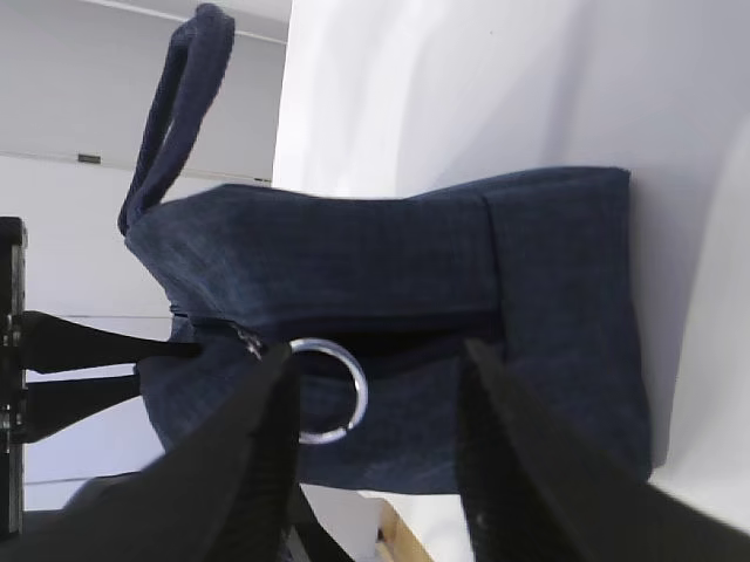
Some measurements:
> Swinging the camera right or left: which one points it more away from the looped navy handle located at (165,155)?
right
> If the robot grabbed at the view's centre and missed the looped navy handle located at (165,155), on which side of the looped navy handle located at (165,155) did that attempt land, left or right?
right
